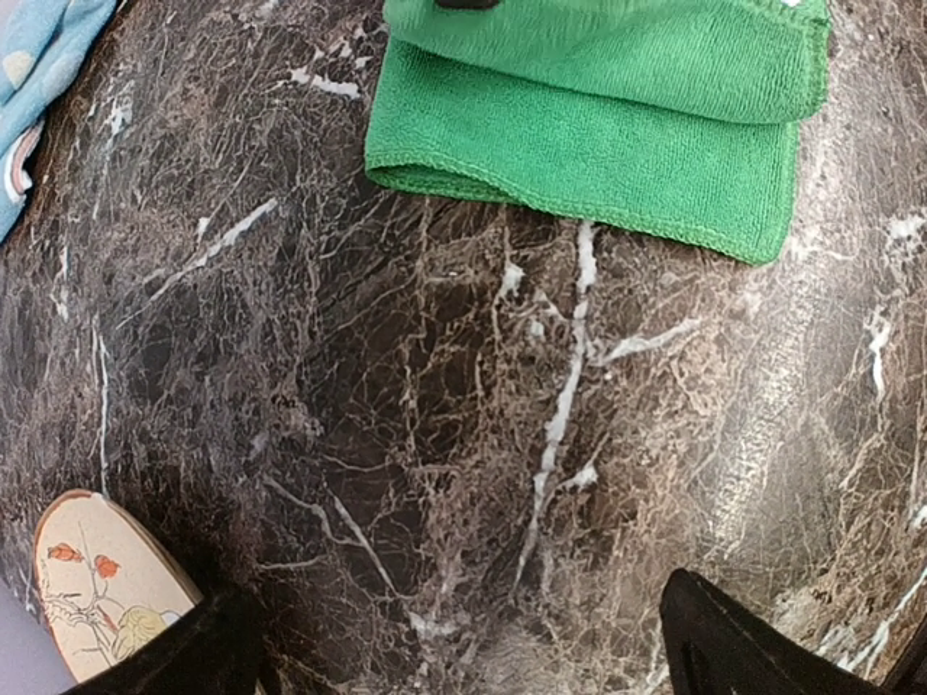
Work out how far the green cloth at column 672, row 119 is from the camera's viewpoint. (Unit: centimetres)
14.0
